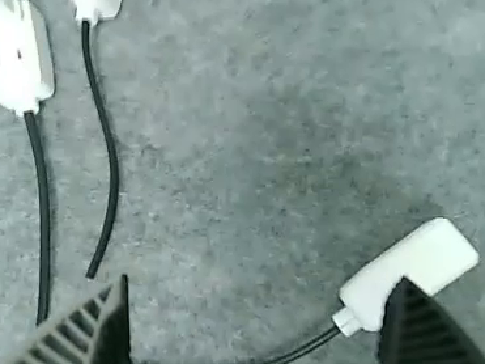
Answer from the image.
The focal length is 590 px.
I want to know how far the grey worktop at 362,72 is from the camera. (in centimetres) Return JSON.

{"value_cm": 23.7}

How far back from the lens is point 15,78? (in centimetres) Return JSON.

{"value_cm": 24.1}

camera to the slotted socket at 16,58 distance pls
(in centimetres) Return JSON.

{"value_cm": 24.2}

